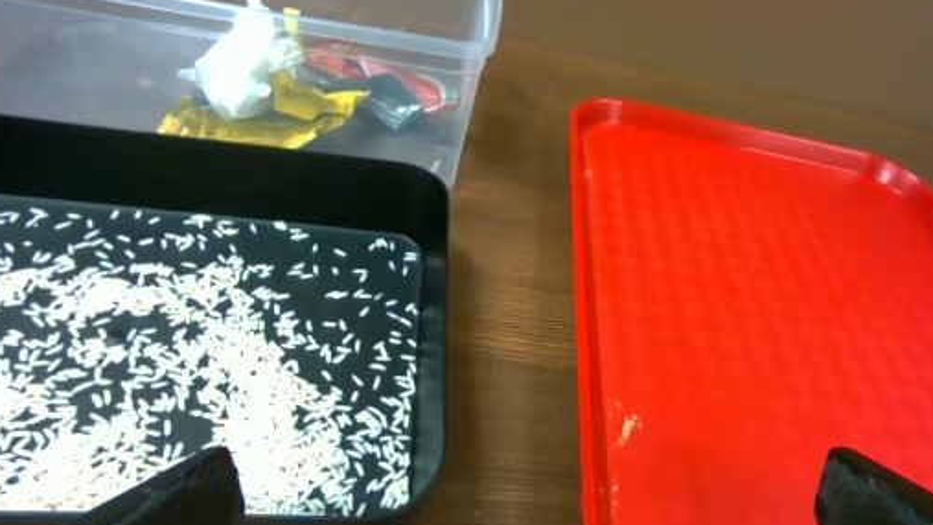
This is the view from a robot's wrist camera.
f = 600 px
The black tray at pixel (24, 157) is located 31.1 cm from the end effector's fingertips.
